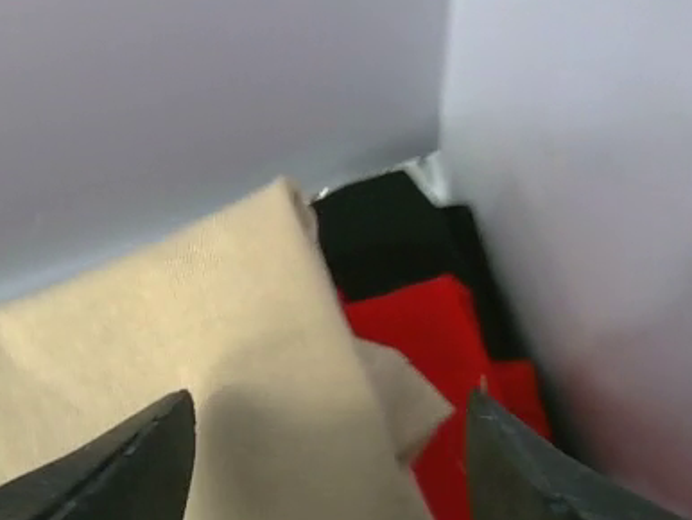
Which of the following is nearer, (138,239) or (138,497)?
(138,497)

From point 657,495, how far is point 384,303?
0.096 meters

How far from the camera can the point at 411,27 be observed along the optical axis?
0.732 ft

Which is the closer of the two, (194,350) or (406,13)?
(194,350)

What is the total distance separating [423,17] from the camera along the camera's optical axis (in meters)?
0.220

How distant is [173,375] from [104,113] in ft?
0.286

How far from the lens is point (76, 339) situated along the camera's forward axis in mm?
187

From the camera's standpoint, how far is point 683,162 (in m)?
0.127

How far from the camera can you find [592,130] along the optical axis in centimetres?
15.6

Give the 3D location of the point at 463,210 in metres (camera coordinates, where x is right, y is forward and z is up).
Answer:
(0.045, 0.274, 0.019)

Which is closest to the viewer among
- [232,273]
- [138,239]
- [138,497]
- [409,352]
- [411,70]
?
[138,497]

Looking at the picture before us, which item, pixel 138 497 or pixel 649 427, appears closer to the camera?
pixel 138 497

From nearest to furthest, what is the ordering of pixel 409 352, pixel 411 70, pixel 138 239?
pixel 409 352, pixel 411 70, pixel 138 239

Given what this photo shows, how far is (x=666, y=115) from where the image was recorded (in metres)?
0.127

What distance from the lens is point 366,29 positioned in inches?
8.58

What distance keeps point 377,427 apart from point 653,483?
0.271ft

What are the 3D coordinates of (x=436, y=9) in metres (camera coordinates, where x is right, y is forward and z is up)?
(0.027, 0.219, 0.075)

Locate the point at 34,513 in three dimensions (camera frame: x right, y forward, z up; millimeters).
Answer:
(-38, 83, -31)

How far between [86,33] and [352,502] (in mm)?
135

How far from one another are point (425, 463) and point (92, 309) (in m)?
0.103

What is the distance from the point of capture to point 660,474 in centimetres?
18.5

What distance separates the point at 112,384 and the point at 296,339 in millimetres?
48

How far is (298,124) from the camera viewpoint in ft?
0.826
